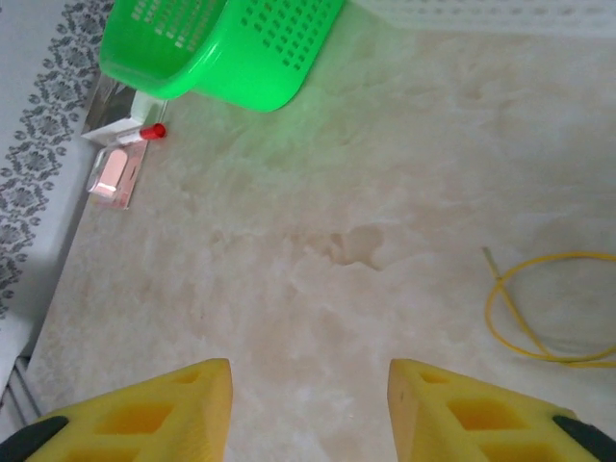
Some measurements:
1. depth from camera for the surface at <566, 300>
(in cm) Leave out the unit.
15.8
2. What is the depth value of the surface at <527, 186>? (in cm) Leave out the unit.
17.9
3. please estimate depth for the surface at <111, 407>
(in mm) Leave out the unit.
67
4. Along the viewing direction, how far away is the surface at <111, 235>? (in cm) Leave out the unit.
48.6
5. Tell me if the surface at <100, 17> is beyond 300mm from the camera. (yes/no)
Yes.
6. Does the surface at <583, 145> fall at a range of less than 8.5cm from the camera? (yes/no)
No.
